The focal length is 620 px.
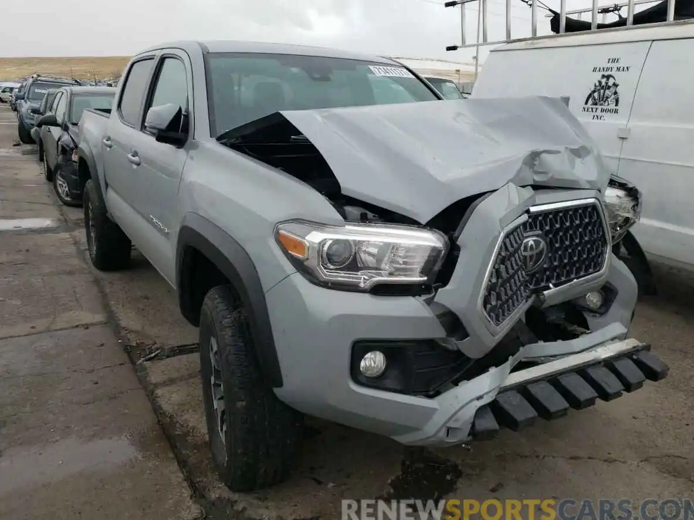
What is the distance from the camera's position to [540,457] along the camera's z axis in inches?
113

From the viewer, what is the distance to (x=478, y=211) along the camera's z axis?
2016 mm

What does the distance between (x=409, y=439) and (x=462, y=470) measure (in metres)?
0.78

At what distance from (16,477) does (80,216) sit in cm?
615

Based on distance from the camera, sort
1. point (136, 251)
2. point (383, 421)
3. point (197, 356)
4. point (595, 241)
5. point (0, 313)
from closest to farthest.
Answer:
point (383, 421) → point (595, 241) → point (197, 356) → point (0, 313) → point (136, 251)

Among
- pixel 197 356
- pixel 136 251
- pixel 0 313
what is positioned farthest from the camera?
pixel 136 251

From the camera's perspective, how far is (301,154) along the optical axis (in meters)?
2.93

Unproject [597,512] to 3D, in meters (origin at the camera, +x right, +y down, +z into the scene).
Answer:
(1.02, 1.03, 2.50)

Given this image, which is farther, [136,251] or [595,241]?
[136,251]

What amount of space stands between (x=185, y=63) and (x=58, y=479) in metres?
2.19

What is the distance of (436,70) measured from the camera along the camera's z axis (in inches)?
806

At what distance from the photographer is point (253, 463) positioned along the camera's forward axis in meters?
2.38

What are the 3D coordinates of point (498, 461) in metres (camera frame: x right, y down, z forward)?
(0.70, 0.93, 2.83)

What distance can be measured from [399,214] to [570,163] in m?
0.79

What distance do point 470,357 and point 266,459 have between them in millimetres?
902

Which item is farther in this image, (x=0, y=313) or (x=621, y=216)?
(x=0, y=313)

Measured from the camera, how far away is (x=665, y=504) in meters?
2.54

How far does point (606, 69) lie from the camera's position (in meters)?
4.94

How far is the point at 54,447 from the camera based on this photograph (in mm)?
2941

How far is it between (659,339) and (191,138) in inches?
132

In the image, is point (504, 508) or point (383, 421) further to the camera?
point (504, 508)

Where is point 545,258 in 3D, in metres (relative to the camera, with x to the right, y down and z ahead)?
(0.72, -0.01, 2.24)

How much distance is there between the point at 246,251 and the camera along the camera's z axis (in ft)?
7.35
